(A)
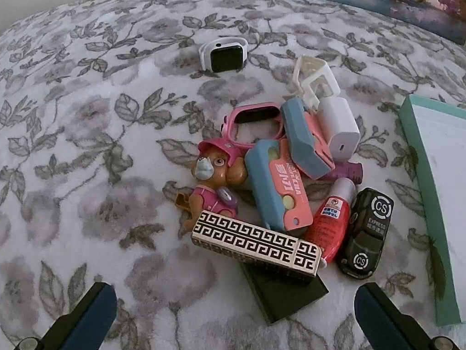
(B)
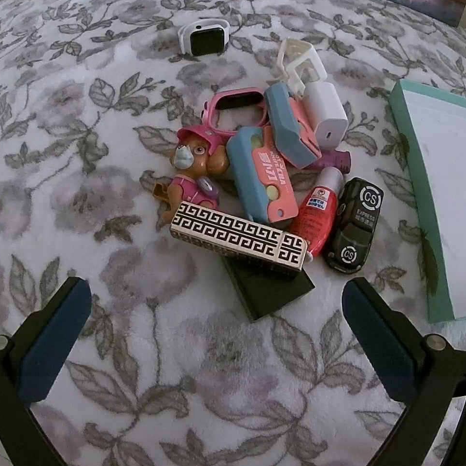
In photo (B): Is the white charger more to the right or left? right
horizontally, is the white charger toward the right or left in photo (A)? right
